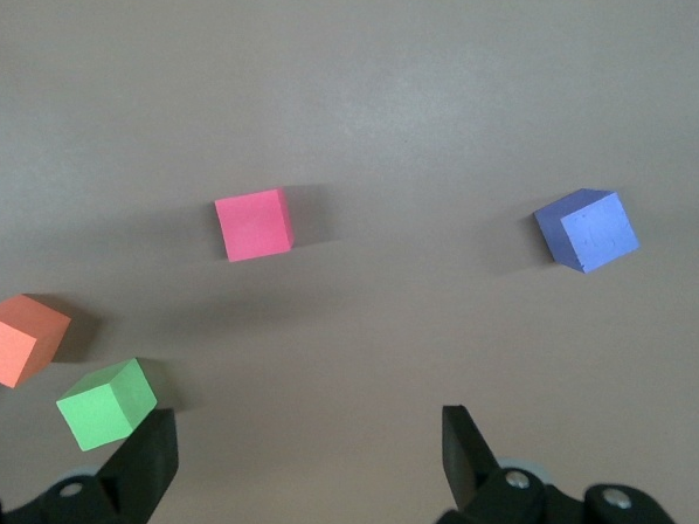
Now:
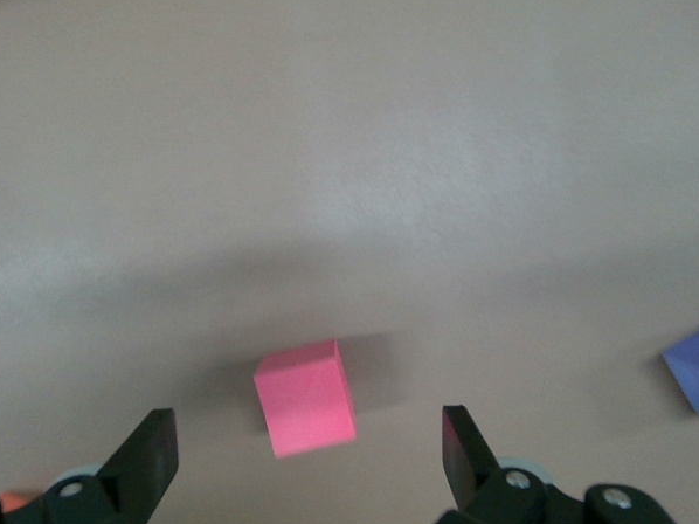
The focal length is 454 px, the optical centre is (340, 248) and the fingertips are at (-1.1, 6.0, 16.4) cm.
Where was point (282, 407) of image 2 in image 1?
[236, 224]
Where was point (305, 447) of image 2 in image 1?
[252, 255]
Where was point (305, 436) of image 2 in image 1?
[252, 247]
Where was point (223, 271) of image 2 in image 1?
[193, 128]
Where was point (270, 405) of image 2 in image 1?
[227, 222]
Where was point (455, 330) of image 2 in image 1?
[377, 185]
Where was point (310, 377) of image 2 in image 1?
[257, 203]
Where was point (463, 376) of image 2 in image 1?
[381, 221]
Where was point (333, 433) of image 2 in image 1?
[273, 247]
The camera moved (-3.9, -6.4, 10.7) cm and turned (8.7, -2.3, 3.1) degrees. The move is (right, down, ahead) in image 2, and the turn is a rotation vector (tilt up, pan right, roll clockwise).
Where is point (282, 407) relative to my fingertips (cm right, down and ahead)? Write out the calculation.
Same point in image 1: (236, 224)
Lens distortion: small
Without the rotation = (236, 224) rotated by (-8.7, 2.3, -3.1) degrees = (255, 298)
Parallax in y = 298 - 407 = -109 px
Pixels from centre = 298 - 248 = 50 px
Depth = (focal length × move down - pixels from centre × move ahead) / parallax = (454 × (-6.4) - 50 × 10.7) / (-109) = (-2905.6 - 535) / (-109) = -3440.6 / (-109) = 31.6 cm
Right of the camera = (x - centre x) × depth / focal length = (282 - 340) × 31.6 / 454 = -4.0 cm
Down from the camera = (y - centre y) × depth / focal length = (407 - 248) × 31.6 / 454 = 11.1 cm
Offset = (right, down, depth) - fingertips = (-4.0, 11.1, 31.6) - (-1.1, 6.0, 16.4) = (-2.9, 5.1, 15.2) cm
Between the fingers? no
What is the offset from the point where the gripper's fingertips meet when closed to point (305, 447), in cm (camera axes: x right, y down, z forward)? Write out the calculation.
Same point in image 1: (252, 255)
Lens distortion: small
Without the rotation = (252, 255) rotated by (-8.7, 2.3, -3.1) degrees = (272, 329)
Parallax in y = 329 - 447 = -118 px
Pixels from centre = 329 - 248 = 81 px
Depth = (focal length × move down - pixels from centre × move ahead) / parallax = (454 × (-6.4) - 81 × 10.7) / (-118) = (-2905.6 - 866.7) / (-118) = -3772.3 / (-118) = 32.0 cm
Right of the camera = (x - centre x) × depth / focal length = (305 - 340) × 32.0 / 454 = -2.5 cm
Down from the camera = (y - centre y) × depth / focal length = (447 - 248) × 32.0 / 454 = 14.0 cm
Offset = (right, down, depth) - fingertips = (-2.5, 14.0, 32.0) - (-1.1, 6.0, 16.4) = (-1.4, 8.0, 15.6) cm
Between the fingers? no
